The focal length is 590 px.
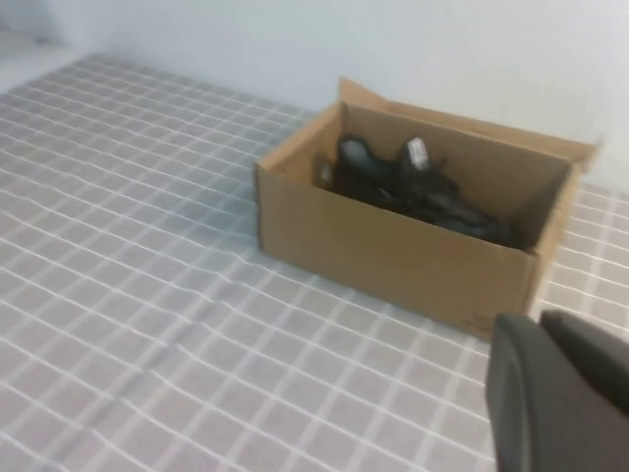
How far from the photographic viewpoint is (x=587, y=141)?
0.869m

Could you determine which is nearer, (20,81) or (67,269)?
(67,269)

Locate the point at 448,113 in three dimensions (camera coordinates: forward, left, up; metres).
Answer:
(0.951, -0.229, 0.207)

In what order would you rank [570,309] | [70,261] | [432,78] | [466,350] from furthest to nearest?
[432,78] > [70,261] > [570,309] > [466,350]

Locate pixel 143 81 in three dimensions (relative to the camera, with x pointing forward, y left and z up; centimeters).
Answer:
(117.5, 32.0, 31.9)

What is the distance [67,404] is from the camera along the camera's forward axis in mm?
559

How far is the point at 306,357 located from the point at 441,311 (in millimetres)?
157

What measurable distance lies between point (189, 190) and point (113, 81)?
1.463 feet

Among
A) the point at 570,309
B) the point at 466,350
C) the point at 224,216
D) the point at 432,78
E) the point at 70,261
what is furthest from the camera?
the point at 432,78

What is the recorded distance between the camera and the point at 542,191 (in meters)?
0.726

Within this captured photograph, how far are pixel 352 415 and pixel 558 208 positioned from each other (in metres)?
0.293

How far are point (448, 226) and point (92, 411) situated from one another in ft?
1.428

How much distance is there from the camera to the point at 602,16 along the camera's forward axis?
772 millimetres

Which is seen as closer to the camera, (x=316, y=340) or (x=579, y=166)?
(x=316, y=340)

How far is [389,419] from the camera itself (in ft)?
1.807

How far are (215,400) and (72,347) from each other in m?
0.169

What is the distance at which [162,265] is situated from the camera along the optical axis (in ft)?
2.380

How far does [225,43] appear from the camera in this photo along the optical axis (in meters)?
1.110

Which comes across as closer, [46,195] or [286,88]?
[46,195]

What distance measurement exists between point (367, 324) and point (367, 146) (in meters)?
0.258

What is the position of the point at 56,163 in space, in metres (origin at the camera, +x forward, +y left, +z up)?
(0.914, 0.382, 0.121)

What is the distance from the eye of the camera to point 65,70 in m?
1.211

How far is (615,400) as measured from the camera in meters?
0.073
